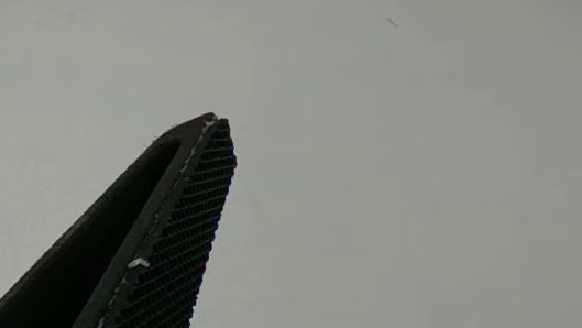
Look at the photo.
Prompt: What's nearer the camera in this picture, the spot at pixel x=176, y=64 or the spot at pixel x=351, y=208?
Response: The spot at pixel x=351, y=208.

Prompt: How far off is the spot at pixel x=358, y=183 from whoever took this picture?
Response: 31.4cm.

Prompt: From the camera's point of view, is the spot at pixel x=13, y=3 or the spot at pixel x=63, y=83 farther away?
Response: The spot at pixel x=13, y=3.

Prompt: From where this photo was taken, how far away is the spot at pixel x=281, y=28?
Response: 41.5cm.

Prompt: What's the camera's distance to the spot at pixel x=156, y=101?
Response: 36.4cm.

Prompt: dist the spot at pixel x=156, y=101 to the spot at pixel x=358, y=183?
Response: 11.1cm.

